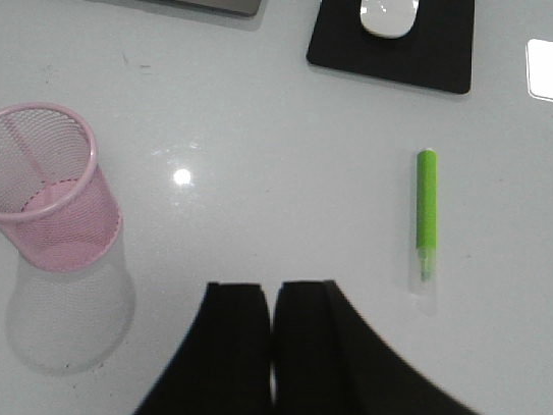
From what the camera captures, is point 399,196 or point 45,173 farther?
point 399,196

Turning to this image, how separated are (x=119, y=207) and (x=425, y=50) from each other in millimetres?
341

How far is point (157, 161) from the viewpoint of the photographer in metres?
0.437

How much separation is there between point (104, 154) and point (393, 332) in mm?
281

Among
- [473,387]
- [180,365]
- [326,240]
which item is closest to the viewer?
[180,365]

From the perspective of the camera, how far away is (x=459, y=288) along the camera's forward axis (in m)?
0.400

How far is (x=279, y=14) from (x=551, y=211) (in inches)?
12.80

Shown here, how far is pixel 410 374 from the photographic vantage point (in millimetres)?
82

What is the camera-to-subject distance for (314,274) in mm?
397

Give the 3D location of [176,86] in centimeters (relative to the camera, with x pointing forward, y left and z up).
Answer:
(47.7, 9.6, 11.7)

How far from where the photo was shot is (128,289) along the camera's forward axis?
0.383 metres

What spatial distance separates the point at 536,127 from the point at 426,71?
0.114 meters

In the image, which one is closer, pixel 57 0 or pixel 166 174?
pixel 166 174

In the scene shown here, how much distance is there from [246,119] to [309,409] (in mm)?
403

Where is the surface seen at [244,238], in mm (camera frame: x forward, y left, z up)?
(408, 26, -25)

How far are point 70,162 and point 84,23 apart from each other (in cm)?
20.6

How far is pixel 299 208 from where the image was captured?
1.388 feet

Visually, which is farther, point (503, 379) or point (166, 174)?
point (166, 174)

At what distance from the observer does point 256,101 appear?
47.5 centimetres

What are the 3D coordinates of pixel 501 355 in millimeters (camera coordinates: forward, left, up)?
(378, -163, -107)

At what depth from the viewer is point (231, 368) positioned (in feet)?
0.278

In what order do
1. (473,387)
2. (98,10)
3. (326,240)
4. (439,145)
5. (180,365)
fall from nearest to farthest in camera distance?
(180,365)
(473,387)
(326,240)
(439,145)
(98,10)

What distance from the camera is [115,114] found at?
0.457 metres
